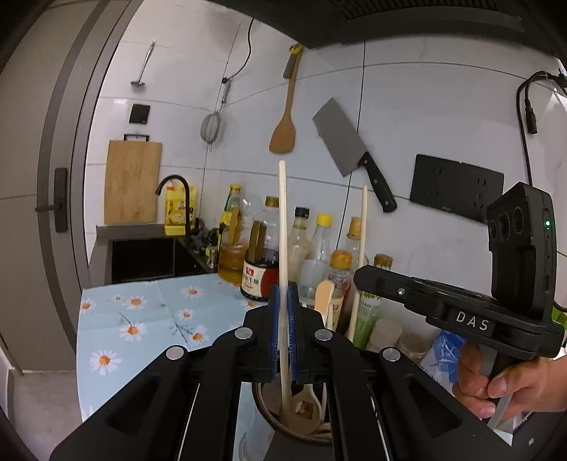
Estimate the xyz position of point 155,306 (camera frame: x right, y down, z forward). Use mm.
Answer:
(-294, 158, 417)

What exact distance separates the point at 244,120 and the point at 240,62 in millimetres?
378

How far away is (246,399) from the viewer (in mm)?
253

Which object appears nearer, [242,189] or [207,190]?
[242,189]

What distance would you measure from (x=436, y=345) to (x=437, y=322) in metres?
0.273

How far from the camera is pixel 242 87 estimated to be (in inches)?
29.00

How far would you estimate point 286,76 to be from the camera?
513 millimetres

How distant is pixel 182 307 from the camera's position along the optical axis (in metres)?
0.445

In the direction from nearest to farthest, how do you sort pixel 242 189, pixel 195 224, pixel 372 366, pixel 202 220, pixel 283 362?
1. pixel 372 366
2. pixel 283 362
3. pixel 242 189
4. pixel 195 224
5. pixel 202 220

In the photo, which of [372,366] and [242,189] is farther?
[242,189]

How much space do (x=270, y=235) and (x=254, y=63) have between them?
2.366ft

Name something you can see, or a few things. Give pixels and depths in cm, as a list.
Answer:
- wooden spatula (285,127): 55.5 cm
- daisy-print cloth (141,318): 36.3 cm
- round dark utensil holder (264,407): 11.1 cm
- dark sink (149,259): 83.9 cm
- pale wooden chopstick (282,219): 14.5 cm
- wooden spoon (301,407): 16.6 cm

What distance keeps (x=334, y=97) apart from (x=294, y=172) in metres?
0.224

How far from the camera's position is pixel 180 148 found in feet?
2.888

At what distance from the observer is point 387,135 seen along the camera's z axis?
14.29 inches

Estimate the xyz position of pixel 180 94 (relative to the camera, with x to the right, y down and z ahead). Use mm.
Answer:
(-489, -665, 777)

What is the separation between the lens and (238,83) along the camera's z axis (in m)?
0.765

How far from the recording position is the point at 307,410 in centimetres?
16.4
